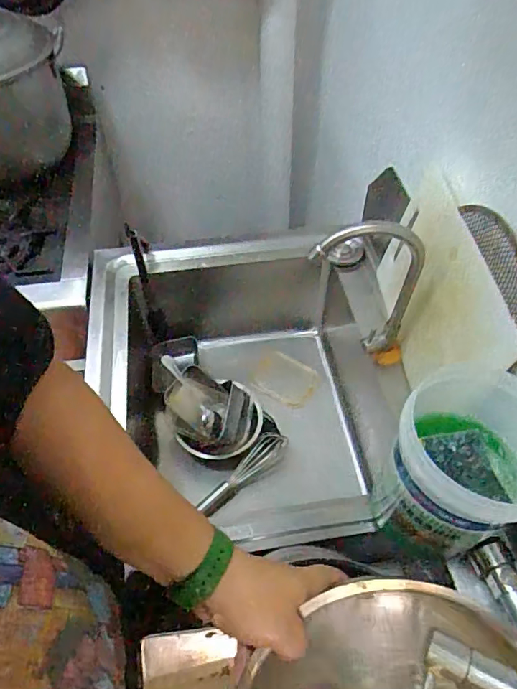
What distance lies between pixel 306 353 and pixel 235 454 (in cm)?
34.2

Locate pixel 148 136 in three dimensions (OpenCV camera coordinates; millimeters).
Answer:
(-327, -618, 1423)

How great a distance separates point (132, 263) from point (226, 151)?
68.9 centimetres

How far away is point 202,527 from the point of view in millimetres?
395

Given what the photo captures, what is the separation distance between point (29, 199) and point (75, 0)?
0.532m

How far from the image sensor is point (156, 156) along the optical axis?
147.8 centimetres

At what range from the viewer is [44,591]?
10.42 inches

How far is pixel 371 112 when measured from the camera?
118.3 cm

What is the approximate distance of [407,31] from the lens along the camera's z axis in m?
0.909

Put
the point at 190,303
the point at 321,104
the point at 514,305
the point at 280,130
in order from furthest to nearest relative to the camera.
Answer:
the point at 280,130 > the point at 321,104 > the point at 190,303 > the point at 514,305

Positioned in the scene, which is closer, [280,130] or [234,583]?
[234,583]

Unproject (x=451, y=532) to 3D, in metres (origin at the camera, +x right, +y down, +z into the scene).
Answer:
(0.208, 0.203, 0.517)

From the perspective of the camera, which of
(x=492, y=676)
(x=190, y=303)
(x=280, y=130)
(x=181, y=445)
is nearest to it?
(x=492, y=676)

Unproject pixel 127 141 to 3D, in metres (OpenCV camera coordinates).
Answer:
(-0.384, -0.594, 1.406)

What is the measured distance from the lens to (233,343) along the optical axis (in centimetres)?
109.6

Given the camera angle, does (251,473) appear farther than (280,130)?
No

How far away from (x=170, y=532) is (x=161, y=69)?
120.9 centimetres

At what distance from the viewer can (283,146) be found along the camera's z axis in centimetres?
146.4

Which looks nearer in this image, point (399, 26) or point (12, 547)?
point (12, 547)

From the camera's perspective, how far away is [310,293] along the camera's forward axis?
103.2 cm

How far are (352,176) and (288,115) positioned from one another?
0.827 ft

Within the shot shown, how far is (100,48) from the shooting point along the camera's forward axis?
1.214 metres

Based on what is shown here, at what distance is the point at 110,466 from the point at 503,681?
1.108ft
